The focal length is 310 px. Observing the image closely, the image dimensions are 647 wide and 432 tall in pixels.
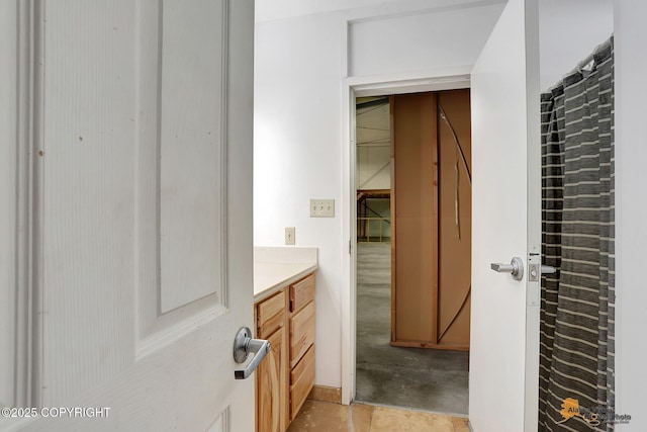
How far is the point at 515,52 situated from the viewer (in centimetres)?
108

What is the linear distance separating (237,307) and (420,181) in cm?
246

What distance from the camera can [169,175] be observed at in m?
0.41

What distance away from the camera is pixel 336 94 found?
76.0 inches

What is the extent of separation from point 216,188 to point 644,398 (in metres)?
0.95

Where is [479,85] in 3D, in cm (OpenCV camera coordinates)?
(75, -62, 150)

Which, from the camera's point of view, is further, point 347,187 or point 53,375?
point 347,187

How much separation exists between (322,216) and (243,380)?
1.38 meters

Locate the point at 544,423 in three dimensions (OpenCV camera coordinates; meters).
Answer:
(1.00, 0.93, 1.42)

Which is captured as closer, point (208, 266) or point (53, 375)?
point (53, 375)

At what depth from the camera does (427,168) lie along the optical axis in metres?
2.75

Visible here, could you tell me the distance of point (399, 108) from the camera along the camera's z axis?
2783 mm

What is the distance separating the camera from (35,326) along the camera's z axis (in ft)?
0.83

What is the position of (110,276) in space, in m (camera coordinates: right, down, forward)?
(-0.22, 0.06, 0.33)

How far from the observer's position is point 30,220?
254 millimetres

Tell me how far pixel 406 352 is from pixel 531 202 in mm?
2033

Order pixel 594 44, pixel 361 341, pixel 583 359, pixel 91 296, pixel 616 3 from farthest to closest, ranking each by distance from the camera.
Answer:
pixel 361 341 > pixel 594 44 > pixel 583 359 > pixel 616 3 > pixel 91 296

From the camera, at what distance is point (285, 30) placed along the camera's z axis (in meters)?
2.01

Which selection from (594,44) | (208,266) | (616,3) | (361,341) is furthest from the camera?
(361,341)

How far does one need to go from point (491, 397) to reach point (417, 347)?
4.85ft

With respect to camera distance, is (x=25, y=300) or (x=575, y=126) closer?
(x=25, y=300)

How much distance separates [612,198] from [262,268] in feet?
5.14

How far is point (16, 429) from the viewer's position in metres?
0.24
